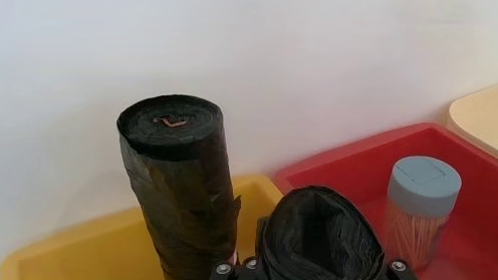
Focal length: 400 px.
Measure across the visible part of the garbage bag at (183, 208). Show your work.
Physical span ≈ 4.3 cm
Edges: (144, 216), (233, 198)
Span in pixels = √((233 - 144)² + (216 - 198)²) = 91 px
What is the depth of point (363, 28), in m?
0.297
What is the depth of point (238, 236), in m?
0.323
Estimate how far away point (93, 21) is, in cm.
20.2
